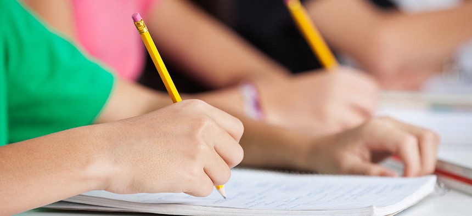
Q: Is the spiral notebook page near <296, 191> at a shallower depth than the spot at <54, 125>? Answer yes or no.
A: Yes
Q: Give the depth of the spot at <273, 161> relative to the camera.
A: 94.2cm
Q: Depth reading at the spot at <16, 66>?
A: 83.2cm
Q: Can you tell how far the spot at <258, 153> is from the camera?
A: 94.7cm
